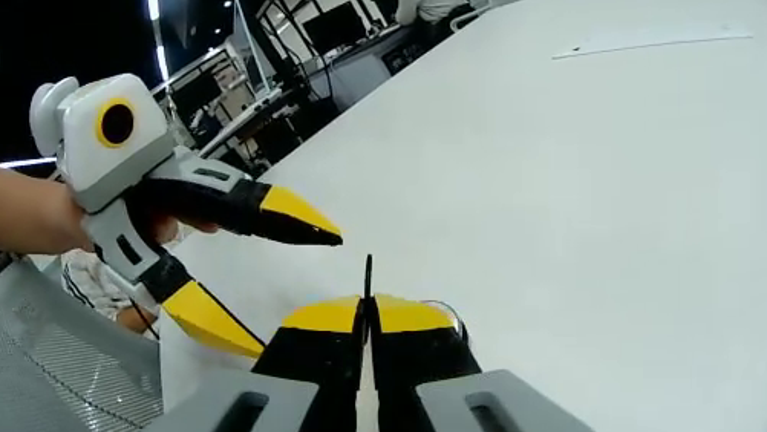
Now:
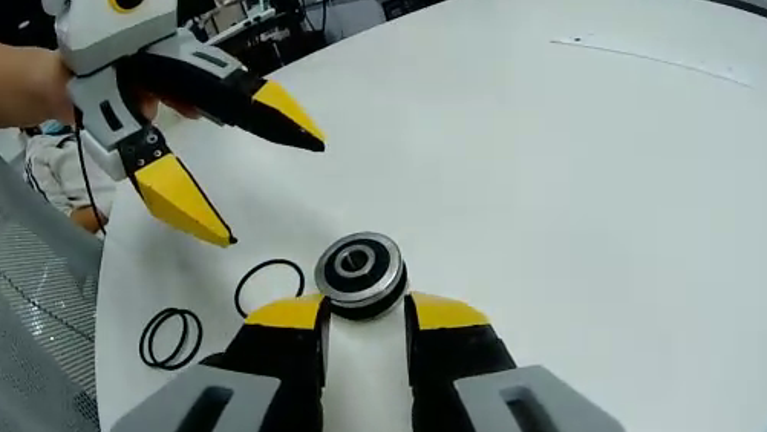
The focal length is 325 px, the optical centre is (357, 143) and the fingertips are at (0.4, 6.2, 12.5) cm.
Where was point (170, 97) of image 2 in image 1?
[184, 215]
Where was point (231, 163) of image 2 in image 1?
[262, 260]
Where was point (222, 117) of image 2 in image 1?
[237, 228]
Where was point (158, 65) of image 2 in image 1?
[163, 187]
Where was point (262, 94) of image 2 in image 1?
[269, 200]
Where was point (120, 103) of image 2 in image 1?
[135, 235]
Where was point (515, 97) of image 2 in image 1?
[528, 128]
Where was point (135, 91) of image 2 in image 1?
[148, 215]
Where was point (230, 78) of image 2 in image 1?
[234, 191]
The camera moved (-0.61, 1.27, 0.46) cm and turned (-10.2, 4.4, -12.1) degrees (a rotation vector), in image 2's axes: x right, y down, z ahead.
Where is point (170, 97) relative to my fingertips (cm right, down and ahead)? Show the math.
In image 1: (184, 215)
Lens distortion: too large to triangulate
Estimated depth: about 18.5 cm
Right of the camera: about -12.2 cm
Down from the camera: about -3.0 cm
From the fingertips = (right, down, depth) - fingertips = (-12.2, -3.0, 18.5) - (0.4, 6.2, 12.5) = (-12.6, -9.2, 6.0) cm
Would the fingertips close on that exact spot? no
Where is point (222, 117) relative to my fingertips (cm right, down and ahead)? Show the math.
In image 1: (237, 228)
Lens distortion: too large to triangulate
Estimated depth: about 18.3 cm
Right of the camera: about -8.1 cm
Down from the camera: about -1.6 cm
From the fingertips = (right, down, depth) - fingertips = (-8.1, -1.6, 18.3) - (0.4, 6.2, 12.5) = (-8.5, -7.8, 5.8) cm
Would the fingertips close on that exact spot? no
